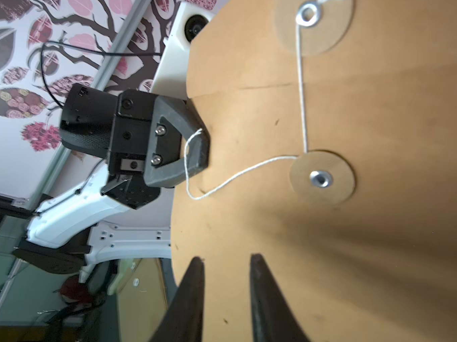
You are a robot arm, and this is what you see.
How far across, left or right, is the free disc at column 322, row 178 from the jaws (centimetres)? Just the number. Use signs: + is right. +3
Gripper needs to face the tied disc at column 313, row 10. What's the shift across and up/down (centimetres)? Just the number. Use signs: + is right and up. +3, +9
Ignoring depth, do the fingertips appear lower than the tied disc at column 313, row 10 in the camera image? yes
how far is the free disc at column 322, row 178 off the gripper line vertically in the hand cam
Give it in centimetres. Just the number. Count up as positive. +4
